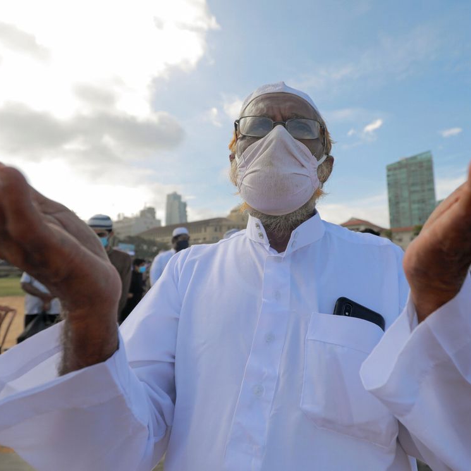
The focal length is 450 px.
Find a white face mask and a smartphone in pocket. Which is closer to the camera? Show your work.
White face mask: pixel (277, 174), depth: about 70.4 cm
Smartphone in pocket: pixel (358, 311), depth: about 62.6 cm
Comparison: 62.6 < 70.4
Closer to the camera: smartphone in pocket
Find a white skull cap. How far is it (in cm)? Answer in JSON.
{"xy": [278, 90], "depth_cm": 79.9}
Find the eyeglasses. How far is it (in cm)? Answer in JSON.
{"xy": [269, 124], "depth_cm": 76.6}
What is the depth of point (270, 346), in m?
0.604
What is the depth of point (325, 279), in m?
0.666
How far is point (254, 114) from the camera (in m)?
0.783
